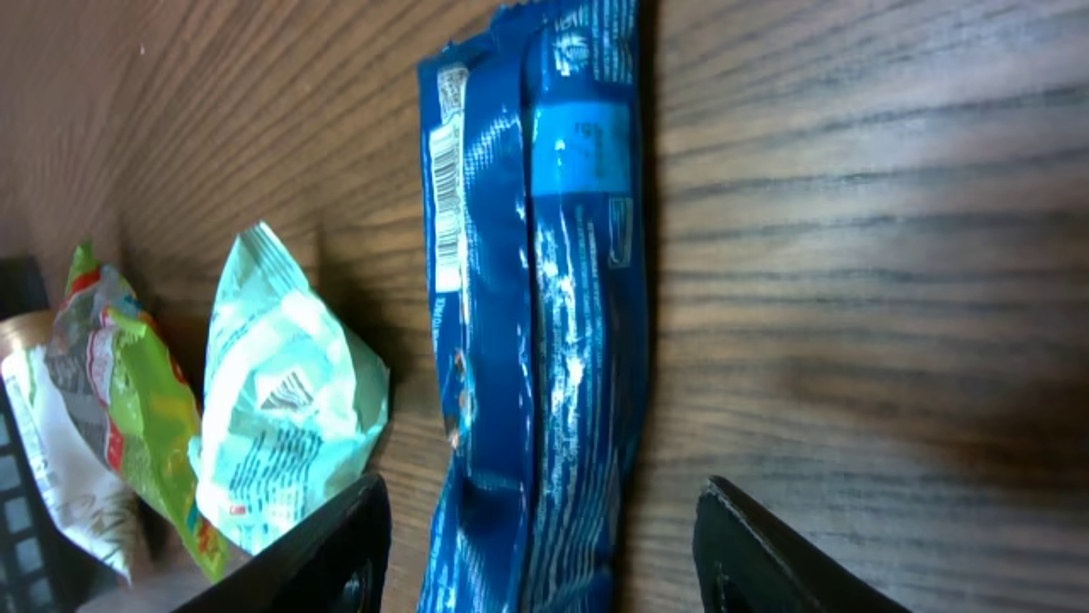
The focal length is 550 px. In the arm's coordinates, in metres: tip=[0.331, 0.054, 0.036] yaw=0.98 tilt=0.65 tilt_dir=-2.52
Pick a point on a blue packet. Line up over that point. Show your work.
Blue packet: pixel (531, 147)
Where the gripper would land: (605, 454)
Error right in the picture ~ -0.018 m
Error up in the picture ~ 0.061 m
Picture right, in the arm's axes = (cos(yaw), sin(yaw)) = (cos(0.98), sin(0.98)) = (0.557, 0.830)
Picture up, in the arm's axes = (-sin(yaw), cos(yaw)) = (-0.830, 0.557)
Move = error right * picture right + error up * picture up = -0.018 * (0.557, 0.830) + 0.061 * (-0.830, 0.557) = (-0.061, 0.019) m
New position = tip + move = (0.331, 0.054) + (-0.061, 0.019) = (0.270, 0.073) m
Length of the move = sqrt((-0.061)**2 + 0.019**2) = 0.064 m
Lined up before moving (within 0.02 m)? 0.064 >= 0.02, so no
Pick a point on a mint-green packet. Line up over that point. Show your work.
Mint-green packet: pixel (296, 380)
Where the gripper would land: (605, 454)
Error right in the picture ~ -0.105 m
Error up in the picture ~ -0.005 m (as if seen from straight overhead; perspective puts the point's pixel above the landing spot)
Picture right, in the arm's axes = (cos(yaw), sin(yaw)) = (cos(0.98), sin(0.98)) = (0.557, 0.830)
Picture up, in the arm's axes = (-sin(yaw), cos(yaw)) = (-0.830, 0.557)
Move = error right * picture right + error up * picture up = -0.105 * (0.557, 0.830) + (-0.005) * (-0.830, 0.557) = (-0.054, -0.090) m
New position = tip + move = (0.331, 0.054) + (-0.054, -0.090) = (0.277, -0.036) m
Length of the move = sqrt((-0.054)**2 + (-0.090)**2) = 0.105 m
Lined up before moving (within 0.02 m)? 0.105 >= 0.02, so no
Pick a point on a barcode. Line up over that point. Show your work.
Barcode: pixel (448, 188)
Where the gripper would land: (605, 454)
Error right in the picture ~ -0.037 m
Error up in the picture ~ 0.053 m
Picture right, in the arm's axes = (cos(yaw), sin(yaw)) = (cos(0.98), sin(0.98)) = (0.557, 0.830)
Picture up, in the arm's axes = (-sin(yaw), cos(yaw)) = (-0.830, 0.557)
Move = error right * picture right + error up * picture up = -0.037 * (0.557, 0.830) + 0.053 * (-0.830, 0.557) = (-0.065, -0.001) m
New position = tip + move = (0.331, 0.054) + (-0.065, -0.001) = (0.266, 0.053) m
Length of the move = sqrt((-0.065)**2 + (-0.001)**2) = 0.065 m
Lined up before moving (within 0.02 m)? 0.065 >= 0.02, so no
